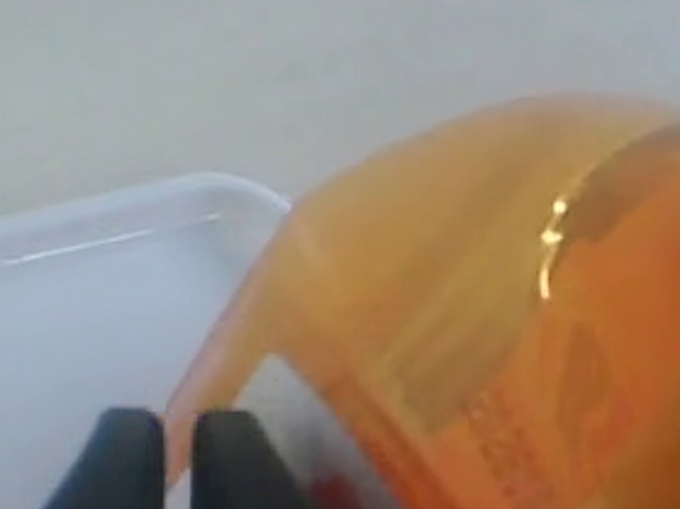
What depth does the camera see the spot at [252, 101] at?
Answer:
41.9 centimetres
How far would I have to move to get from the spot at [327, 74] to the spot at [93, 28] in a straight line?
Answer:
8.7 centimetres
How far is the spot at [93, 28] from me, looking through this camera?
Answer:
41.6 centimetres
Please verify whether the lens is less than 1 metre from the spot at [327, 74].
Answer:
yes
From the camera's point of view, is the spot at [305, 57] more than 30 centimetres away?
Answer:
yes
